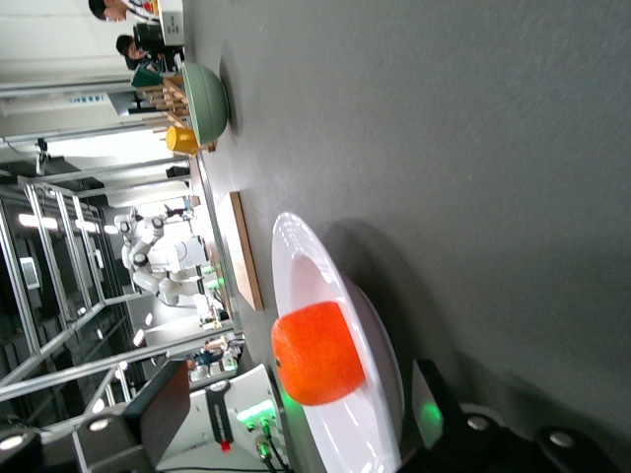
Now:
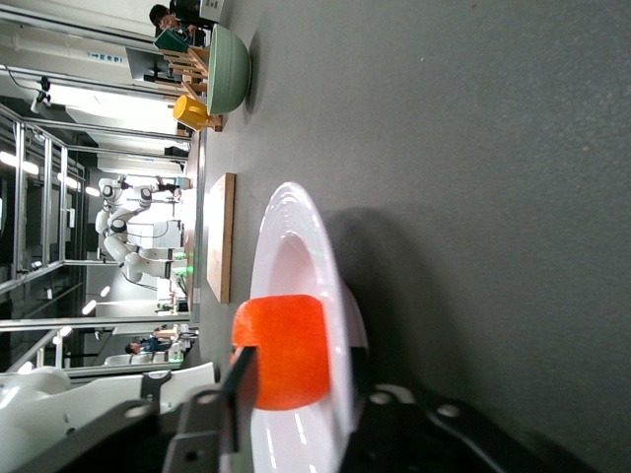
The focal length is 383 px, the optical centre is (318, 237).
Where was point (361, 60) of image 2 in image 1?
[315, 93]
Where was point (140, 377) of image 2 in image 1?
[203, 393]
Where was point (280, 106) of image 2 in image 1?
[261, 130]
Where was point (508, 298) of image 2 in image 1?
[460, 284]
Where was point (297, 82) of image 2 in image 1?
[269, 108]
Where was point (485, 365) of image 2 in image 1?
[458, 336]
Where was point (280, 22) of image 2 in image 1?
[240, 51]
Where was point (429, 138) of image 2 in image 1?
[381, 161]
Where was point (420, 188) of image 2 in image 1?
[385, 202]
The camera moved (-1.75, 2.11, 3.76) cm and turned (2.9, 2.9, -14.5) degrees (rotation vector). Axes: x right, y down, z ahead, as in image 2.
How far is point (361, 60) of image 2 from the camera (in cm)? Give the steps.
In image 1: (315, 93)
Lens distortion: small
Without the rotation = (315, 93) rotated by (-2.9, -2.9, 14.5) degrees = (329, 116)
Parallax in y = 116 − 60 = 56 px
Pixels from centre = 116 − 237 = -121 px
Depth = (focal length × move down − pixels from centre × move ahead) ÷ parallax = (383 × 2.11 − (-121) × 3.76) ÷ 56 = (808.13 − (-454.96)) ÷ 56 = 1263.09 ÷ 56 = 22.6 cm
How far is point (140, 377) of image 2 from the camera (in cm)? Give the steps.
In image 1: (203, 393)
Lens distortion: small
Without the rotation = (203, 393) rotated by (-2.9, -2.9, 14.5) degrees = (139, 381)
Parallax in y = 381 − 377 = 4 px, too small to triangulate
Estimated depth ≈ 77.5 cm
